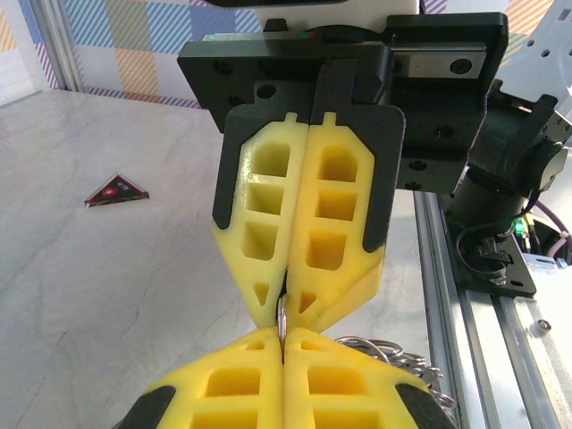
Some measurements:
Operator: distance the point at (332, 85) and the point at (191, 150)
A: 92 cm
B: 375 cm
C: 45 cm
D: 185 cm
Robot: C
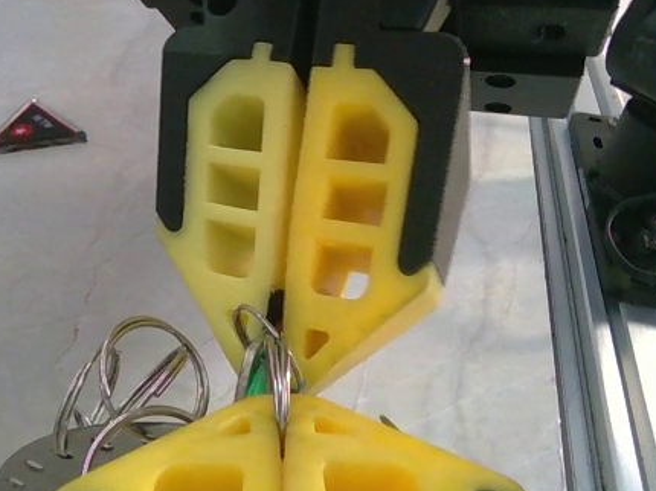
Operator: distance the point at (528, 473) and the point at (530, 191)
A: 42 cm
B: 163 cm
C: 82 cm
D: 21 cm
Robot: D
